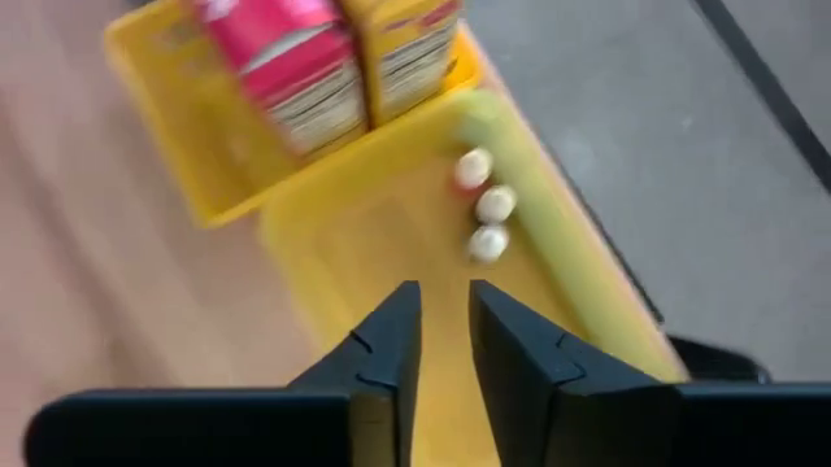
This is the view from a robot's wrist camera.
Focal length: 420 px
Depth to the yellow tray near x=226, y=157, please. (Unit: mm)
242 mm
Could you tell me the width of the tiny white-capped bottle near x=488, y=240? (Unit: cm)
2.0 cm
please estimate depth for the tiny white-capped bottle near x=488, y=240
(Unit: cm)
21.4 cm
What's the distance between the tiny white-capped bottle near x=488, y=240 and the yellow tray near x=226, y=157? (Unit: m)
0.156 m
